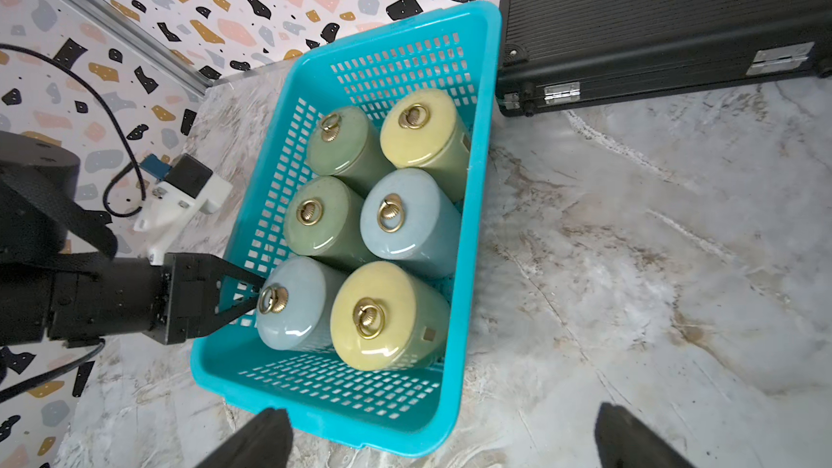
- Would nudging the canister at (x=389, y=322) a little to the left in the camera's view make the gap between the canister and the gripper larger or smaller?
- larger
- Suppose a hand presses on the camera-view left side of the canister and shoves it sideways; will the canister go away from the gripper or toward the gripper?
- toward the gripper
